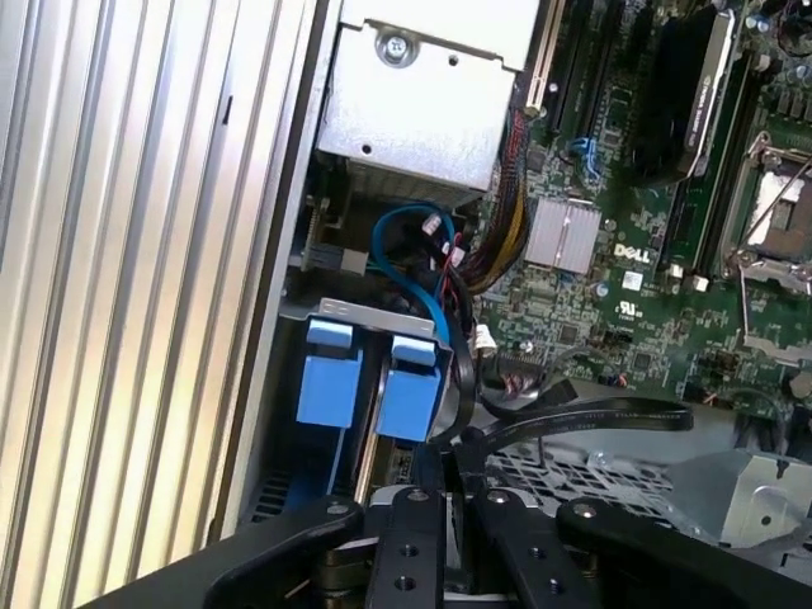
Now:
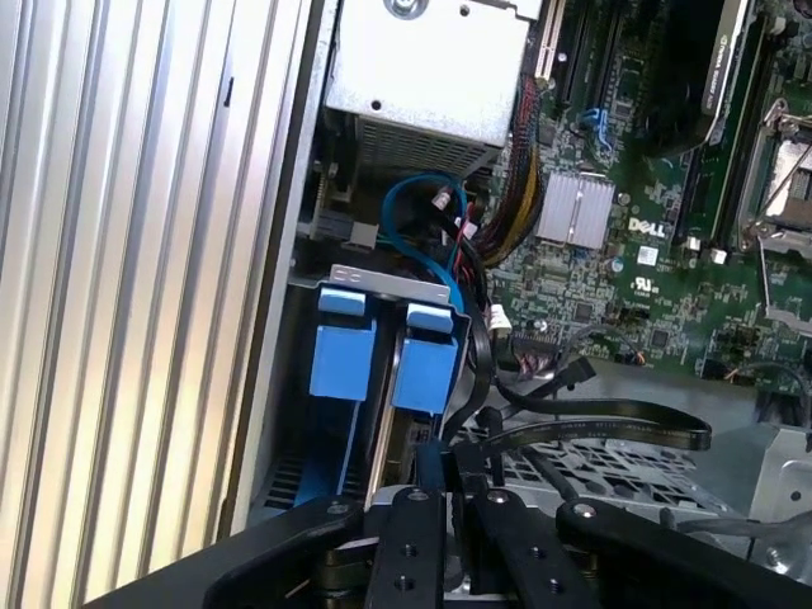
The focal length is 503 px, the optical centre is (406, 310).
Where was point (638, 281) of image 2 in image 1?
[623, 305]
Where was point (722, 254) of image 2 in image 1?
[704, 281]
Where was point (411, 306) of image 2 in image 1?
[396, 339]
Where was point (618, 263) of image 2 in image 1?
[603, 287]
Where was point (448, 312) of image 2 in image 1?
[431, 346]
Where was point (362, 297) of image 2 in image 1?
[349, 330]
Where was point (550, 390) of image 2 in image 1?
[534, 408]
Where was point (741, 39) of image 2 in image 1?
[724, 80]
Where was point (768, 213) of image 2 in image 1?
[750, 242]
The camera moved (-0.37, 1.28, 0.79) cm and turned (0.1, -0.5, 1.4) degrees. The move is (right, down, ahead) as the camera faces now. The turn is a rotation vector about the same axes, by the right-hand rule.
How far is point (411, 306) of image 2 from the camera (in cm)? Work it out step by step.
In image 1: (396, 339)
Lens distortion: small
With the camera's turn undone = (396, 339) rotated by (-0.1, 0.5, -1.4) degrees = (401, 340)
Parallax in y = 340 - 306 = 34 px
Pixels from centre = 340 - 310 = 30 px
Depth = (focal length * move down - pixels from centre * move ahead) / parallax = (503 * 1.28 - 30 * 0.79) / 34 = (643.84 - 23.7) / 34 = 620.14 / 34 = 18.2 cm
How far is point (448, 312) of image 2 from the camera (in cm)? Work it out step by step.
In image 1: (431, 346)
Lens distortion: small
With the camera's turn undone = (431, 346) rotated by (-0.1, 0.5, -1.4) degrees = (436, 346)
Parallax in y = 346 - 312 = 34 px
Pixels from centre = 346 - 310 = 36 px
Depth = (focal length * move down - pixels from centre * move ahead) / parallax = (503 * 1.28 - 36 * 0.79) / 34 = (643.84 - 28.44) / 34 = 615.4 / 34 = 18.1 cm
